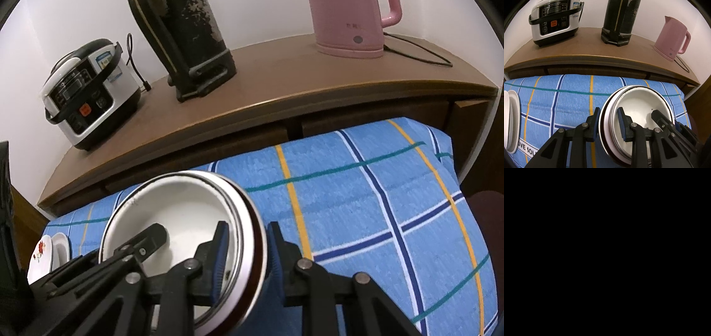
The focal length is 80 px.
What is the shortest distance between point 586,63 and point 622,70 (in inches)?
4.10

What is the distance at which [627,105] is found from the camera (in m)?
0.13

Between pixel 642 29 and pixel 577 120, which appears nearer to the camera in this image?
pixel 577 120

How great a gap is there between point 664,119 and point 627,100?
6.9cm

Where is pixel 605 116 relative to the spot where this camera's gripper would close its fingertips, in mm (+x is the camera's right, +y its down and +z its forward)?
(-3, -5, -48)

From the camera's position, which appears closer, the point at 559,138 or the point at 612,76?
the point at 559,138

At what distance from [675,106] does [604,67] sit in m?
0.26

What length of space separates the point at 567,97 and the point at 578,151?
128 mm

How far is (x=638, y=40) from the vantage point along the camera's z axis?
371 mm

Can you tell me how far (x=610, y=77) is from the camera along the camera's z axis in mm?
208

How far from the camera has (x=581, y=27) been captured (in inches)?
15.01

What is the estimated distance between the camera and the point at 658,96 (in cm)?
11.4

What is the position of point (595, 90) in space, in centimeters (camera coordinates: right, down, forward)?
(-2.8, 0.4, 17.4)

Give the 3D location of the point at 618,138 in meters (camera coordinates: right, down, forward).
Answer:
(0.016, 0.075, 0.104)

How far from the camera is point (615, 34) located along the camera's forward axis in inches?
8.08

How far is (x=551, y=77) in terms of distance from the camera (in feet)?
0.57

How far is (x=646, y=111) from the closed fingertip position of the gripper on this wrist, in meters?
0.07

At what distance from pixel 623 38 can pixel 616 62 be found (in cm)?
10.7

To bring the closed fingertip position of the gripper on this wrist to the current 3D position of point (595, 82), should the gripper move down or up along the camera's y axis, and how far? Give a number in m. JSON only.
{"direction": "up", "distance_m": 0.051}

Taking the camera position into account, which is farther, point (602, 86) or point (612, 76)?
point (612, 76)

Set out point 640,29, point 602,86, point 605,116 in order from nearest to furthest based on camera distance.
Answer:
point 605,116 → point 602,86 → point 640,29

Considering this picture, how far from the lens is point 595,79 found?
0.19m

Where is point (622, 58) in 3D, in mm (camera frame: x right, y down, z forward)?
(36, -77, 194)

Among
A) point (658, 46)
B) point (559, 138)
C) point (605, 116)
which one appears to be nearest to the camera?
point (559, 138)

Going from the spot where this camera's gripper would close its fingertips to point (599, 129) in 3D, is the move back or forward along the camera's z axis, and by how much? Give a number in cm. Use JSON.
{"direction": "back", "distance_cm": 5.5}

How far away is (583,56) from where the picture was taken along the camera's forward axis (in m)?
0.18
